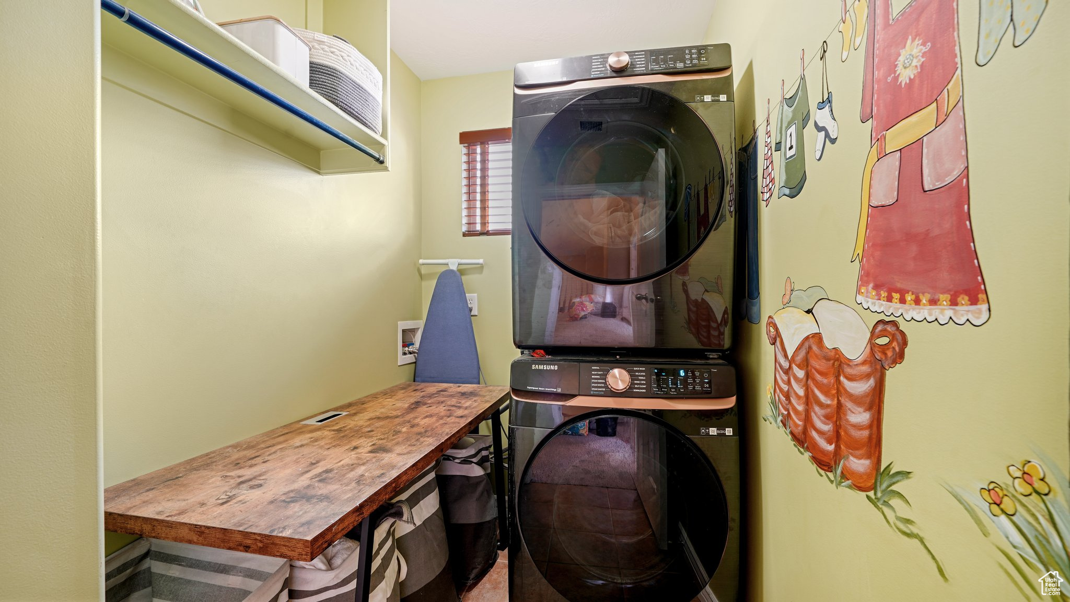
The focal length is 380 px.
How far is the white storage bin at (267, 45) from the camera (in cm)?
94.8
